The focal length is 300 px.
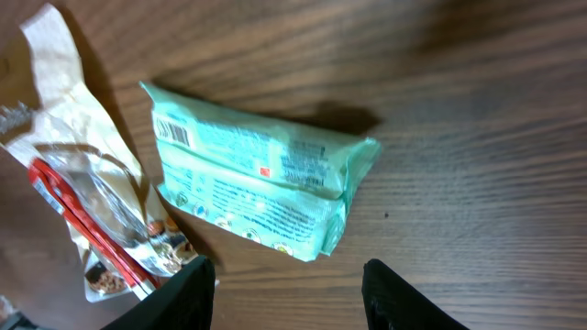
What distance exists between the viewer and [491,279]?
158 millimetres

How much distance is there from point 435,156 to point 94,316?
1.931ft

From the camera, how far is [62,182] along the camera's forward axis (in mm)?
224

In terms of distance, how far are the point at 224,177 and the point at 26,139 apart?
15.2cm

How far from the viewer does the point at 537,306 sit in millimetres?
156

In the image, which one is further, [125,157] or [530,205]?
[125,157]

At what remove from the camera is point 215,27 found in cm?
14.1

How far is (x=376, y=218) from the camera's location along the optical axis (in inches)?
6.50

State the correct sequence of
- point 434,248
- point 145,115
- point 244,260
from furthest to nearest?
point 244,260 > point 145,115 > point 434,248

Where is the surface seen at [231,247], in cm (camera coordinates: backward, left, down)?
(-23.3, 4.7, 6.6)

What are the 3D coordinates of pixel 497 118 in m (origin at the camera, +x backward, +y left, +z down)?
(-0.117, -0.082, -0.018)

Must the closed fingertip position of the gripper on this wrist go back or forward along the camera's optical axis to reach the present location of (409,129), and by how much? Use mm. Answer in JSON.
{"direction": "forward", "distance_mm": 38}

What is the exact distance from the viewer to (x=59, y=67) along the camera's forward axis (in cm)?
17.6

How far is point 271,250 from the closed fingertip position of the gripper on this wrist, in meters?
0.125

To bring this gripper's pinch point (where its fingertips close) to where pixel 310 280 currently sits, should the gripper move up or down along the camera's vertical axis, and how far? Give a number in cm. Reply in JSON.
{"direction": "down", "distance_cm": 5.1}

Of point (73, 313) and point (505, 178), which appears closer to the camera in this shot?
point (505, 178)

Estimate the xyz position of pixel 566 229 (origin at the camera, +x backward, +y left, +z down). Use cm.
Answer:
(-13.0, -12.1, 2.9)

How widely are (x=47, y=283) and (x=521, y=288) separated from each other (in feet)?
2.092

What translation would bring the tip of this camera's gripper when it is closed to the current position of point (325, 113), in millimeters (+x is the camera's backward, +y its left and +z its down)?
(-49, -17, -59)

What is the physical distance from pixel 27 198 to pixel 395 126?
402mm

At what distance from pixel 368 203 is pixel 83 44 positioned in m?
0.193

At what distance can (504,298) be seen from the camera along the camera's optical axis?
0.529 feet

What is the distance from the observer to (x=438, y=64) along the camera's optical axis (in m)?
0.115

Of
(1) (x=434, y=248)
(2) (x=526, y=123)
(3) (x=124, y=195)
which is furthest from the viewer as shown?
(3) (x=124, y=195)

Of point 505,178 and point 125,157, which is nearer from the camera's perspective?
point 505,178

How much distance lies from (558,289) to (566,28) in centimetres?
12.5

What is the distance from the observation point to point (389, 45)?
0.118 m
